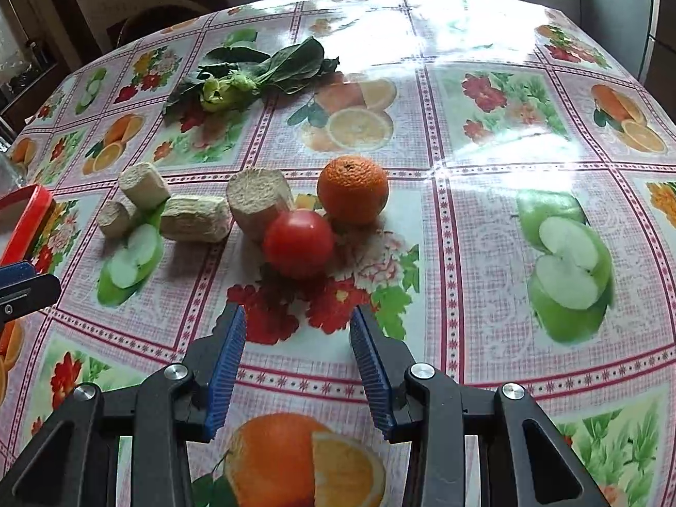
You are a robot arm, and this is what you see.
If I add a logo on one half, which half makes it overlap the beige chunk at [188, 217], left or right?
=> left
Approaching the beige chunk to sweep it over to the small orange at [352, 187]: come at it from the left or right, in camera terms?
=> left
